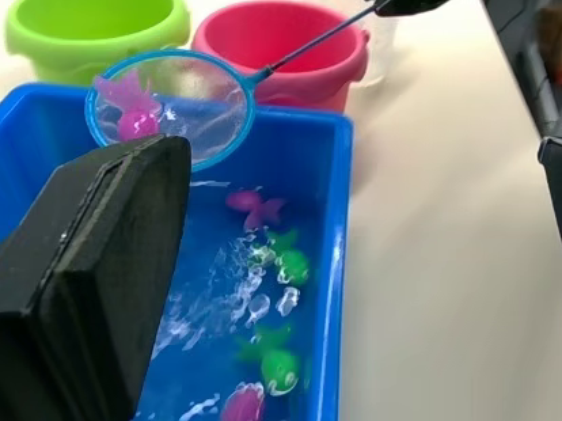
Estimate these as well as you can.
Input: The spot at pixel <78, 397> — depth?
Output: 6.4 centimetres
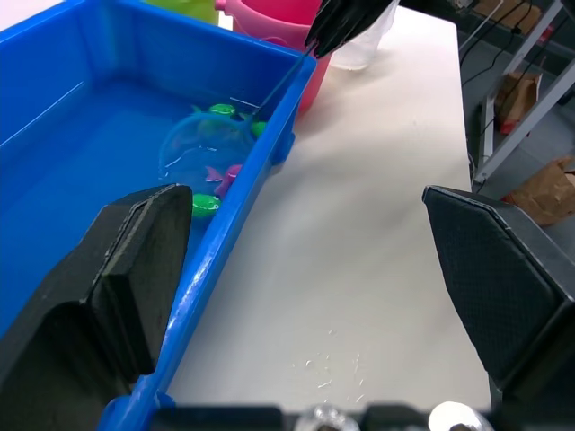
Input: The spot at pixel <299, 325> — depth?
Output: 19.9 centimetres
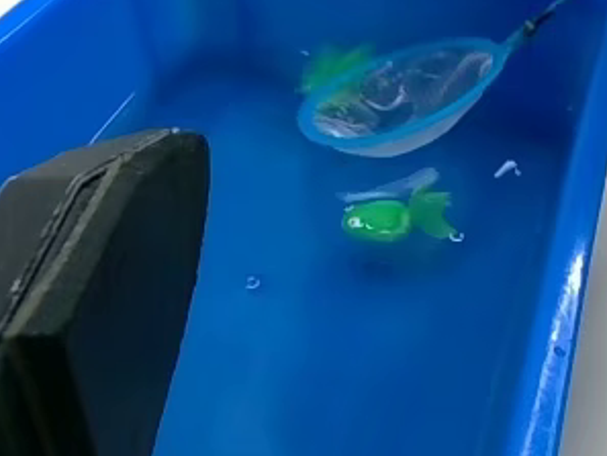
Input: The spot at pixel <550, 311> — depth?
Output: 13.4 centimetres
